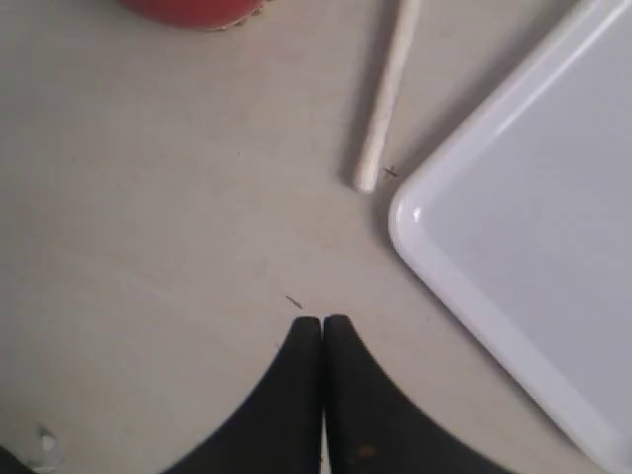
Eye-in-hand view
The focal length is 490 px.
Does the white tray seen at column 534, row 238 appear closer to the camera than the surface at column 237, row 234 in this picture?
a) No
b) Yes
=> b) Yes
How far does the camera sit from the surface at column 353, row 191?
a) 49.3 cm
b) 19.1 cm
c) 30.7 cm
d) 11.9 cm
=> c) 30.7 cm
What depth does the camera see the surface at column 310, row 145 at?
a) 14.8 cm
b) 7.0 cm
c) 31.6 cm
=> c) 31.6 cm
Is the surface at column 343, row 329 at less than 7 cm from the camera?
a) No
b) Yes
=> a) No
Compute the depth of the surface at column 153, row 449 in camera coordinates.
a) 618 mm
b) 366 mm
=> b) 366 mm
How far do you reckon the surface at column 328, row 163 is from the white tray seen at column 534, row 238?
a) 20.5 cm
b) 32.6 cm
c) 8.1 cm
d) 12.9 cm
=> d) 12.9 cm
